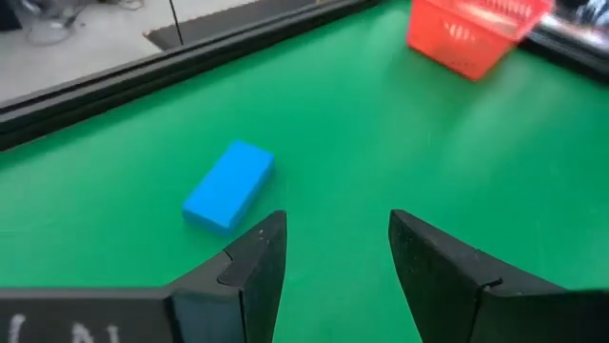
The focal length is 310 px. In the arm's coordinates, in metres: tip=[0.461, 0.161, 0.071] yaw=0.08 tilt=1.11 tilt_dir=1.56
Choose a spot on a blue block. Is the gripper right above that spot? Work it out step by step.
Blue block: pixel (216, 204)
Going straight down, the gripper lands at: (305, 299)
Gap right in the image ≈ -0.053 m
Gap up in the image ≈ 0.045 m
Image right, in the arm's axes = (cos(yaw), sin(yaw)) = (cos(0.08), sin(0.08)) = (0.997, 0.080)
Image up, in the arm's axes = (-sin(yaw), cos(yaw)) = (-0.080, 0.997)
Move = gap right · image right + gap up · image up = -0.053 · (0.997, 0.080) + 0.045 · (-0.080, 0.997) = (-0.056, 0.041) m
Target = tip + move = (0.461, 0.161) + (-0.056, 0.041) = (0.405, 0.202) m
Distance to move = √((-0.056)² + 0.041²) = 0.069 m
Lined up (within 0.02 m)? 0.069 ≥ 0.02, so no
